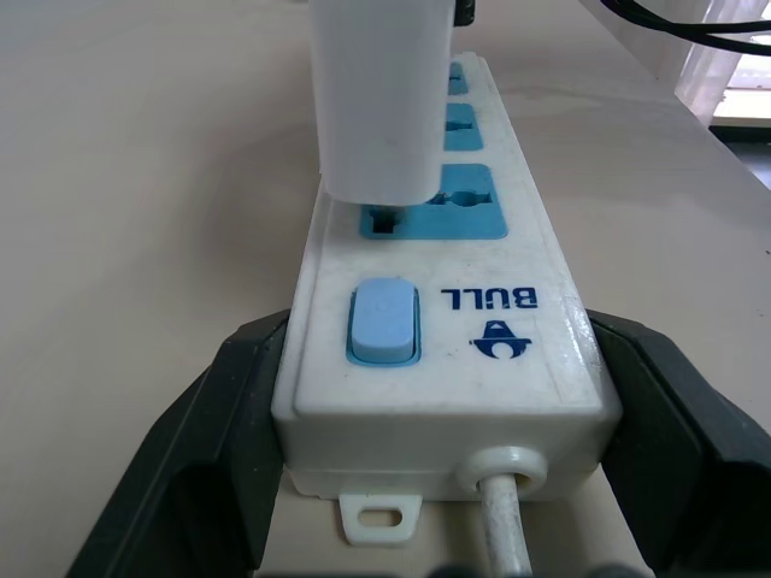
teleop here, will the blue switch at pixel x=383, y=320 fit between the pads at 3 centimetres open? (Y/N)
Y
Report the depth value at the white charger at pixel x=380, y=98. A rough figure will do. Tell me briefly.
7 centimetres or so.
